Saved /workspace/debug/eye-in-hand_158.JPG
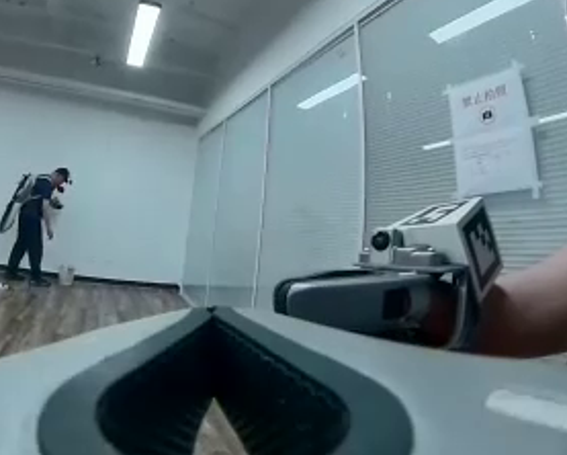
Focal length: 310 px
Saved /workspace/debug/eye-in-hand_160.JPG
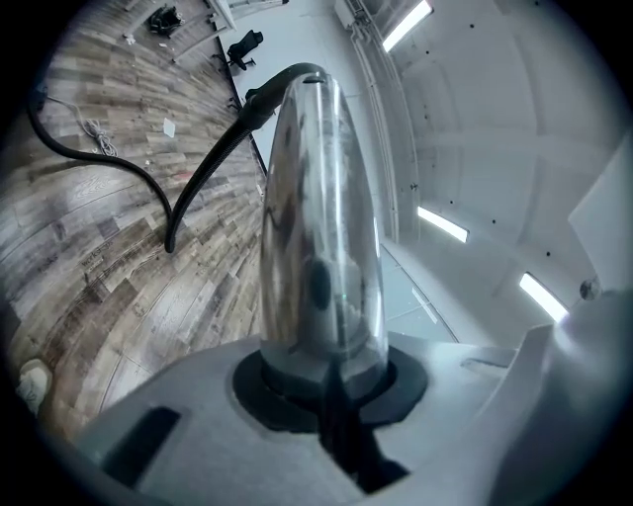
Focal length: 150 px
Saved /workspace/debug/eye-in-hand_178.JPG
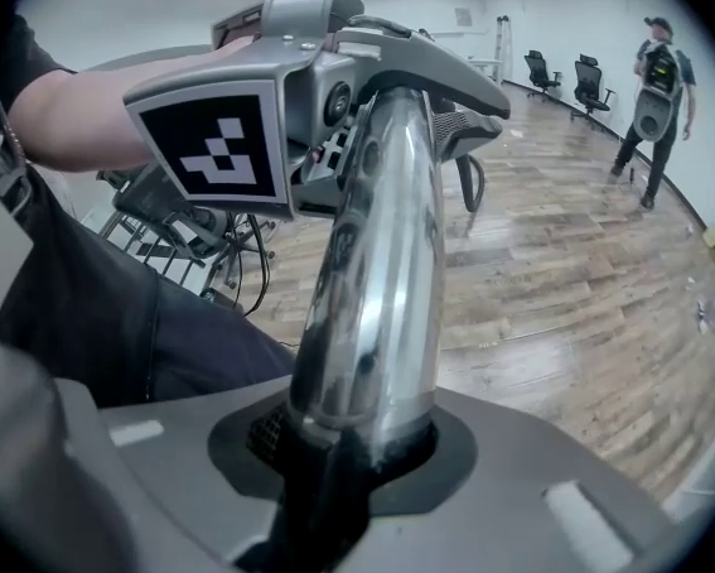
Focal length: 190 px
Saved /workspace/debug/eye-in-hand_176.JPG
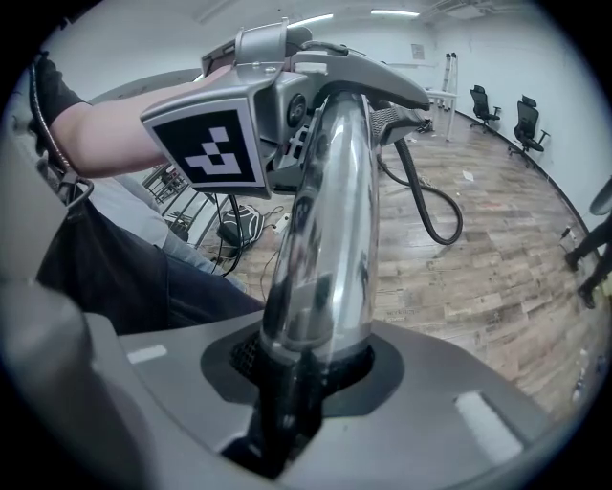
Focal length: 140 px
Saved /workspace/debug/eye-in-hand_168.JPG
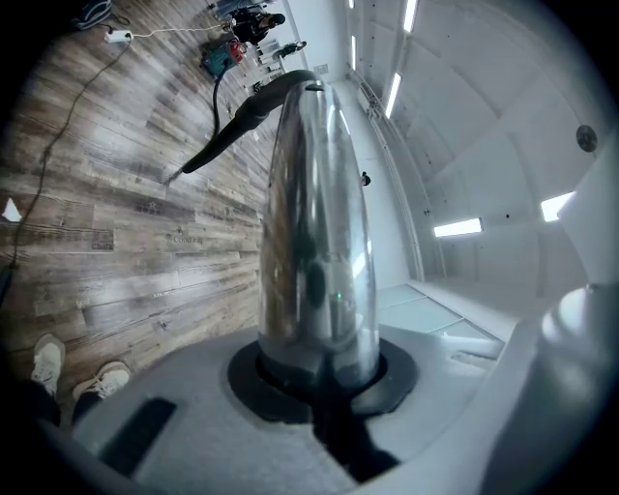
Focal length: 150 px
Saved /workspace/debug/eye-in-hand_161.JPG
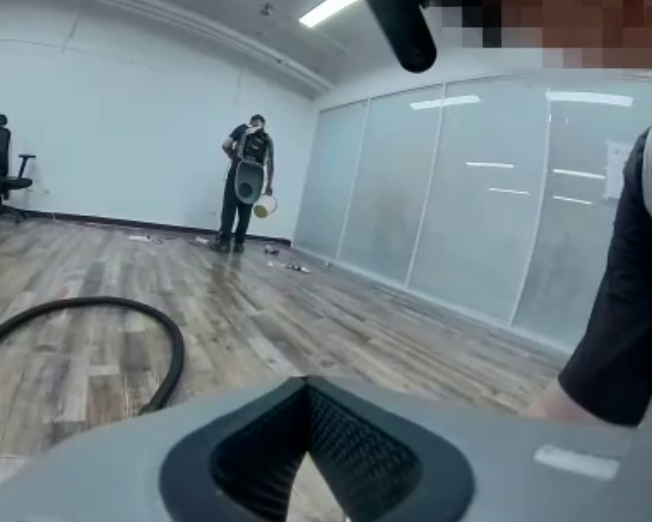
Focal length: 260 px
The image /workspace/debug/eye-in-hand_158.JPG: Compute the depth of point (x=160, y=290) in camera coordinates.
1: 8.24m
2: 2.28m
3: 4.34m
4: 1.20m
3

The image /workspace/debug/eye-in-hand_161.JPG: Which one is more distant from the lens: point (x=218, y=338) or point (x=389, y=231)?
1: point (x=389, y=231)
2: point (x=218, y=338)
1

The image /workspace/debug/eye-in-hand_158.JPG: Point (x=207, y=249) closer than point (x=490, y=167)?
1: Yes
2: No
2

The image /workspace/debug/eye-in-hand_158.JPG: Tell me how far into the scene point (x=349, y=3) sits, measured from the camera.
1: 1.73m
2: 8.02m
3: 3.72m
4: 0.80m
1

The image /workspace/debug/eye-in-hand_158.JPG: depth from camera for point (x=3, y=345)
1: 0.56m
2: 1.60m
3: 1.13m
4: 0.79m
2

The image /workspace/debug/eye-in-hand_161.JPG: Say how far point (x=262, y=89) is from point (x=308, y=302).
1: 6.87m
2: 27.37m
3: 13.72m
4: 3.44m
4

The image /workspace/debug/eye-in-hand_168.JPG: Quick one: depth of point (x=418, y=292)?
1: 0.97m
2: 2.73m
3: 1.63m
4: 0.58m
2

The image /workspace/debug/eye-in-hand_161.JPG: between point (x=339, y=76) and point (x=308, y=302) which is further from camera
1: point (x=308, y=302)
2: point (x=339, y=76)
2

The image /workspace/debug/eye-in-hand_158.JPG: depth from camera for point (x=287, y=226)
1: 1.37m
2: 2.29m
2

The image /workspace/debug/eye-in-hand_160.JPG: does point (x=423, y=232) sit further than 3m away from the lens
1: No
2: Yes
2

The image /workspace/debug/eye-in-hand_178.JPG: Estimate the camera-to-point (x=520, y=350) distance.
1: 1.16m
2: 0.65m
2

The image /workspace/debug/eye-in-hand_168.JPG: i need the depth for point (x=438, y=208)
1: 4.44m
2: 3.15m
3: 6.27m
2

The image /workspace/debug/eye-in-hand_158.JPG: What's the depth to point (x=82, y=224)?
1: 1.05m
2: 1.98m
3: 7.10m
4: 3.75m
4

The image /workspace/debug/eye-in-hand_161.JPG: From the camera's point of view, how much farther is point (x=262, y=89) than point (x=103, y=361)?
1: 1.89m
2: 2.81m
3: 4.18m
2

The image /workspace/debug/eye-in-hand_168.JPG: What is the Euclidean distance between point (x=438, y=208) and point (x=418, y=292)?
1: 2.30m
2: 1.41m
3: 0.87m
1

